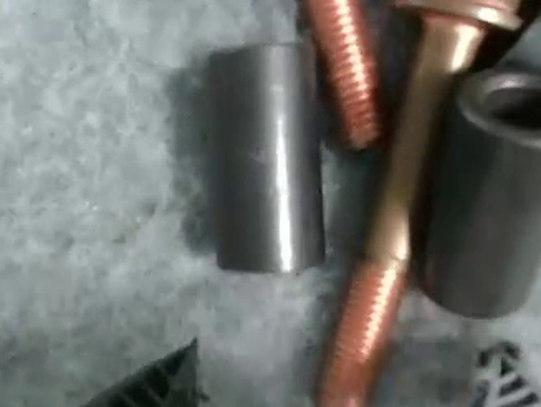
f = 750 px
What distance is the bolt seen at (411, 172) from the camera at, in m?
Approximately 0.115 m
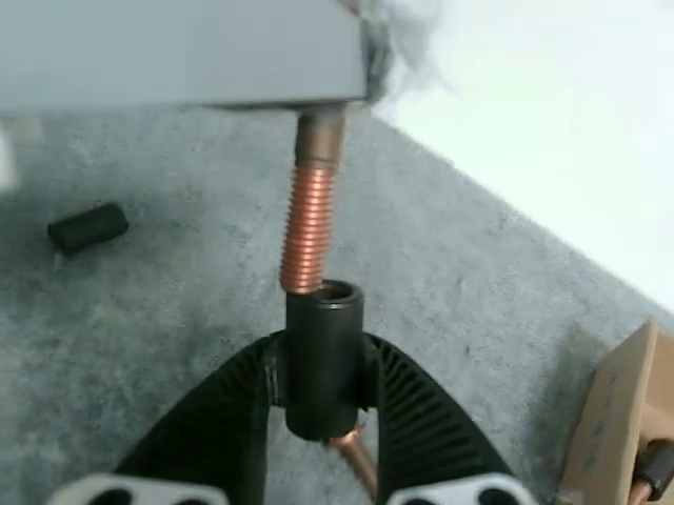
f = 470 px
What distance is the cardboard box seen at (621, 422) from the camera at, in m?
Approximately 0.226 m
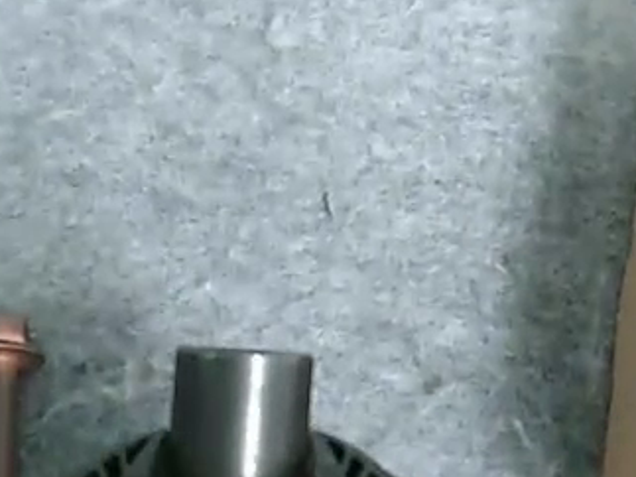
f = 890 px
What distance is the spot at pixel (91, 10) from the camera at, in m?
Approximately 0.247 m
